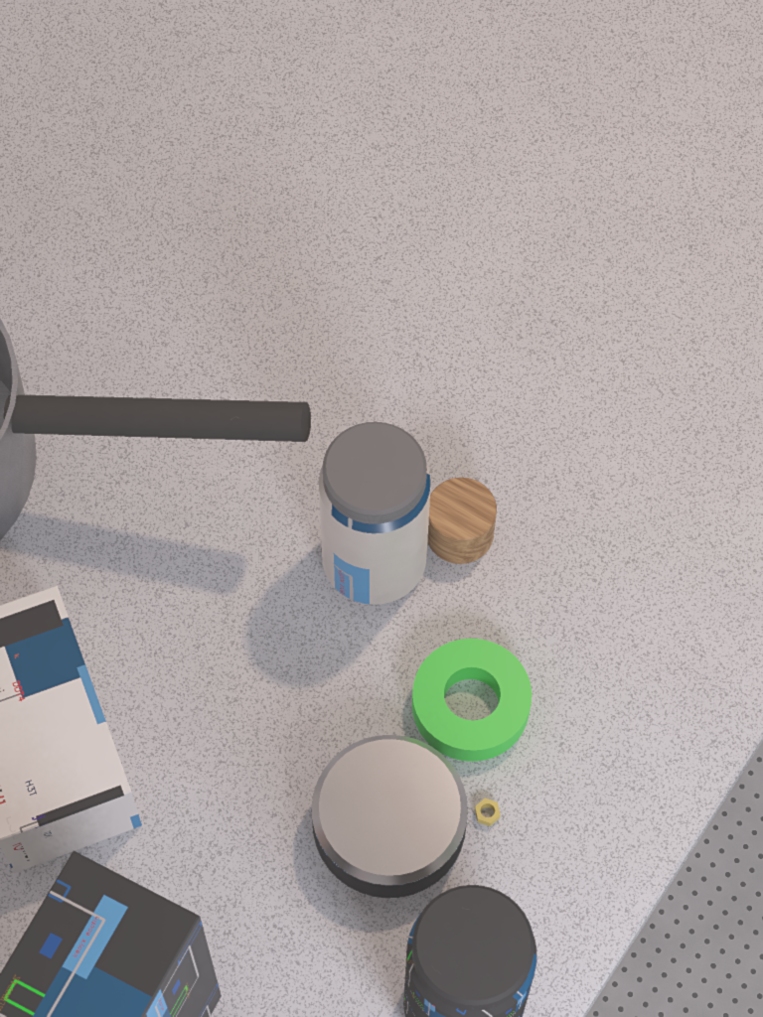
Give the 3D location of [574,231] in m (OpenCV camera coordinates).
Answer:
(0.122, -0.175, 1.386)

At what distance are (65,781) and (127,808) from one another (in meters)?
0.040

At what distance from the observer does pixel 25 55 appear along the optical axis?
1.444 m

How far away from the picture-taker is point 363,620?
127.0 cm

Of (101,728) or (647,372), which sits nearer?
(101,728)

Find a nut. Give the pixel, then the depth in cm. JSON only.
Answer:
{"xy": [487, 804], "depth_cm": 121.8}

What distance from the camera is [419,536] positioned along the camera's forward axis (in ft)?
3.987

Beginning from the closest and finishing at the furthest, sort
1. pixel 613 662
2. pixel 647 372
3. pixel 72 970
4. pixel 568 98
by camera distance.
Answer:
1. pixel 72 970
2. pixel 613 662
3. pixel 647 372
4. pixel 568 98

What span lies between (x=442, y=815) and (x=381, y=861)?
0.042 meters

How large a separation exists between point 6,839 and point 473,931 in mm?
262

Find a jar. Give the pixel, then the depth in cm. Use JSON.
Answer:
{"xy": [469, 956], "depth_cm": 105.3}

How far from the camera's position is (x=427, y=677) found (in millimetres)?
1235

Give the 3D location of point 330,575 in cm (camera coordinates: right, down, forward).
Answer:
(-3.0, 3.9, 126.4)

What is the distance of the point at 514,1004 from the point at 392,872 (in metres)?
0.130

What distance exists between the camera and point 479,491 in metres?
1.268

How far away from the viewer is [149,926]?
102.4cm

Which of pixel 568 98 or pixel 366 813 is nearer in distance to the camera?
pixel 366 813

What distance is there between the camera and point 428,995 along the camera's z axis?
1063 millimetres

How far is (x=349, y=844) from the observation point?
1176 millimetres
